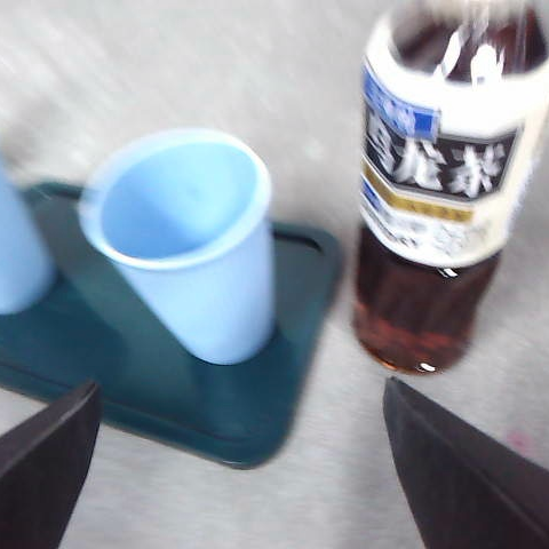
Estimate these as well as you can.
1. Forward gap along the approach axis between gripper tips and the bottle at <464, 74> in millimeters? Number only.
52
2. Given the wrist camera frame, should the end effector be moved up or down to point directly at the bottle at <464, 74>?
up
3. If we only count the gripper's forward direction, how far is the tray at <228, 414> from the fingertips in millimeters? Number only.
129
4. You're trying to reach the bottle at <464, 74>. Move left or right?
right
5. To aim at the tray at <228, 414>, where should the TCP go, across and up or down in millimeters?
left 8, down 101
